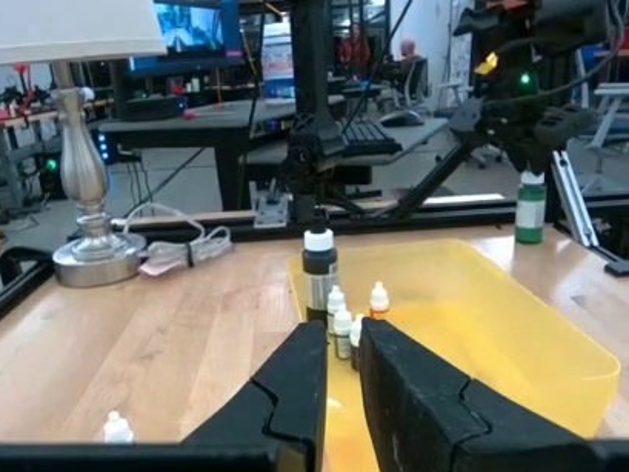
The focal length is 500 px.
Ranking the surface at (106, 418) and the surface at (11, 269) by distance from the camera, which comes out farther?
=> The surface at (11, 269)
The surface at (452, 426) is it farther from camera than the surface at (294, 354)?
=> No
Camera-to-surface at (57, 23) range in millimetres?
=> 518 millimeters
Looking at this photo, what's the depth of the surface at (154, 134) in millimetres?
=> 1142 millimeters
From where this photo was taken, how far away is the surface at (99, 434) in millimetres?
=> 364 millimeters
